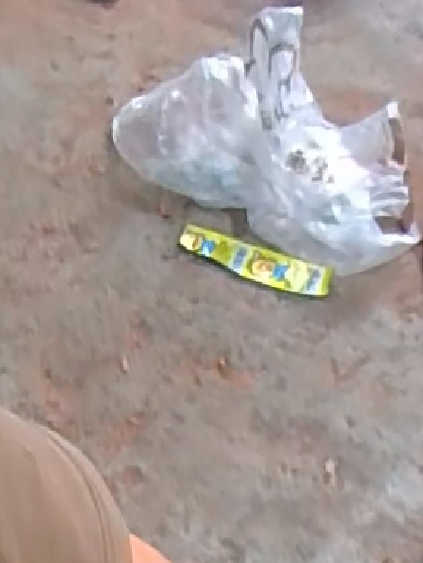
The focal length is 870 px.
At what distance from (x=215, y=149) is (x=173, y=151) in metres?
0.054

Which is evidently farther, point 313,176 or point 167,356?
point 313,176

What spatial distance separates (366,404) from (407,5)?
2.436 ft

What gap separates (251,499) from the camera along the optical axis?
824 mm

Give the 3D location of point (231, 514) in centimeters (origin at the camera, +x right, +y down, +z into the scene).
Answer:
(2.1, 22.4, 81.8)

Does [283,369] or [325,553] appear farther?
[283,369]

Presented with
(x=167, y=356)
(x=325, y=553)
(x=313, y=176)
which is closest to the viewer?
(x=325, y=553)

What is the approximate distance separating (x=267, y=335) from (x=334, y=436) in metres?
0.148

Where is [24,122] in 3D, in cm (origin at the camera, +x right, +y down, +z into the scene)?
(-24.2, -20.1, 114.4)

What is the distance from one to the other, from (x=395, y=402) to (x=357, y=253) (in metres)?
0.191

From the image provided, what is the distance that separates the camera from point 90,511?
242 mm

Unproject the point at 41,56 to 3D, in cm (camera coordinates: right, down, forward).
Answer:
(-22.4, -28.9, 118.0)

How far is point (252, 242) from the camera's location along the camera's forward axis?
1.051m

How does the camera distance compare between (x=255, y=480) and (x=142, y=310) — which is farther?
(x=142, y=310)

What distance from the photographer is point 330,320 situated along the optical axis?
0.984m

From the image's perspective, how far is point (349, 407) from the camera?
0.895 meters

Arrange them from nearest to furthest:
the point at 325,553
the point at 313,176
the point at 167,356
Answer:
the point at 325,553 → the point at 167,356 → the point at 313,176

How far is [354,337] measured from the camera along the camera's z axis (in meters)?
0.971

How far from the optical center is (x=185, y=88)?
1079 millimetres

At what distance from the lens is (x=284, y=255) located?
1034 mm

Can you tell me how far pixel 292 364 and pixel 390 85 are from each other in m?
0.539

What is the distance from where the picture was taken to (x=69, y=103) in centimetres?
116.1

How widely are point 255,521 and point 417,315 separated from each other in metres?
0.330
